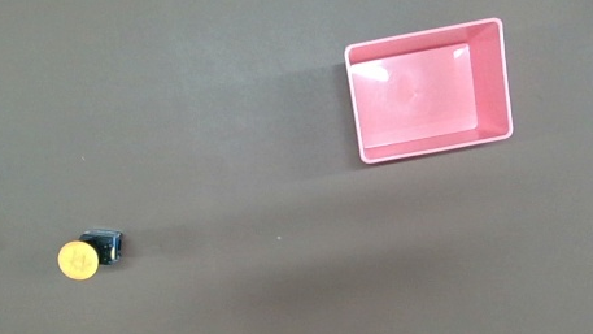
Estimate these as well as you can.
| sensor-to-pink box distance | 52.5 centimetres |
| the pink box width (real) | 14.9 centimetres |
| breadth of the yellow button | 3.9 centimetres |
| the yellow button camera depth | 48.7 centimetres |
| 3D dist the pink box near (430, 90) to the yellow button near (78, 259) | 39.5 centimetres |
